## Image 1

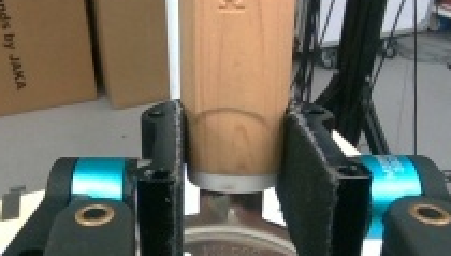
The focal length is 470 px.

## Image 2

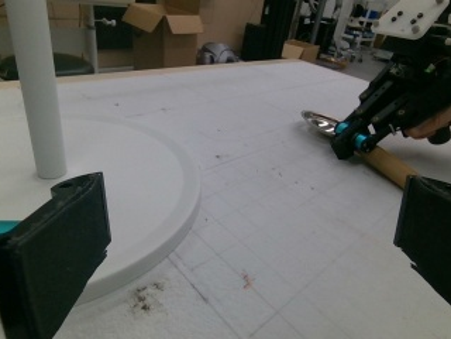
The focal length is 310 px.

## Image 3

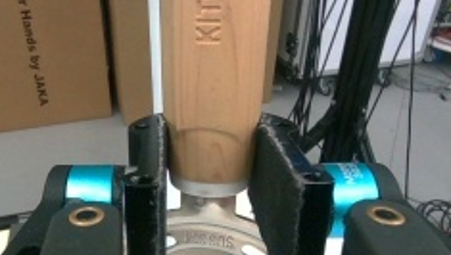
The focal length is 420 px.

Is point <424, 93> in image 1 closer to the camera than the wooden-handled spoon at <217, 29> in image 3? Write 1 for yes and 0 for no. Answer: 0
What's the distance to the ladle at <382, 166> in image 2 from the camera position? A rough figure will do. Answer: ~0.3 m.
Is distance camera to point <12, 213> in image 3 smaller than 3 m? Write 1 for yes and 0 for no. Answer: 1
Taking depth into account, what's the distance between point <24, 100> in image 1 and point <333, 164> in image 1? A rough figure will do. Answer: ~2.0 m.
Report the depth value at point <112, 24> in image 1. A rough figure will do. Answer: ~1.7 m.
